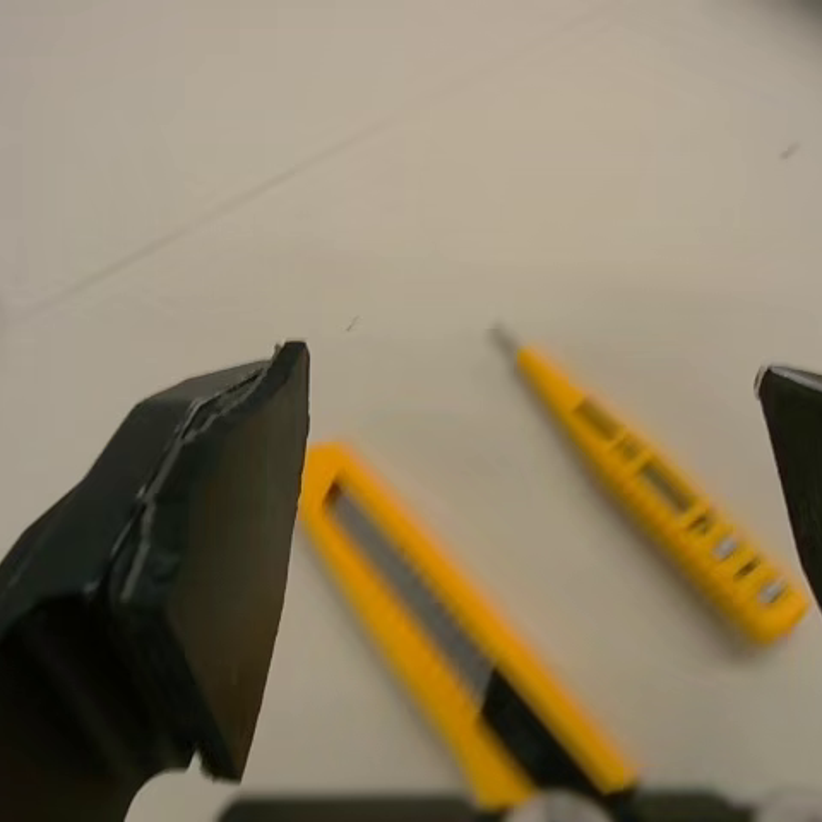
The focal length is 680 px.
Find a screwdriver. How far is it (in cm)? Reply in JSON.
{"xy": [713, 555], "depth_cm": 17.5}
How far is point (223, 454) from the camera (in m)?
0.065
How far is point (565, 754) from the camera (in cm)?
15.8
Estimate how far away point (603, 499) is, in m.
0.202
